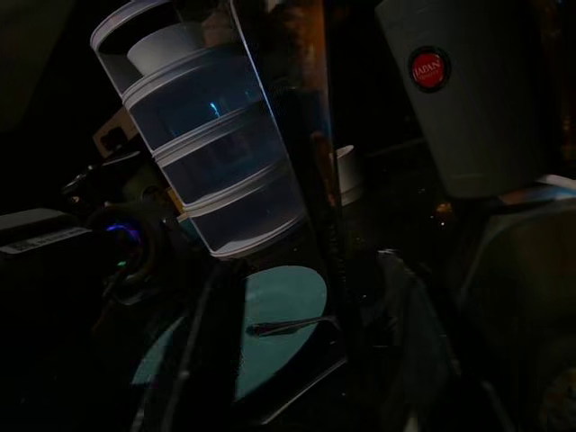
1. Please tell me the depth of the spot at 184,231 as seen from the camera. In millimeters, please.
686
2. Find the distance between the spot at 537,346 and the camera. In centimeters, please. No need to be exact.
38
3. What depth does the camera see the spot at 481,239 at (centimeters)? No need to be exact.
39
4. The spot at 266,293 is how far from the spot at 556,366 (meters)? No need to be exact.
0.32
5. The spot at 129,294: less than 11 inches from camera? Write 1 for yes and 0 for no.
0
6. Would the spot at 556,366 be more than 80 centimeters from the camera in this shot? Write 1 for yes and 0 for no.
0
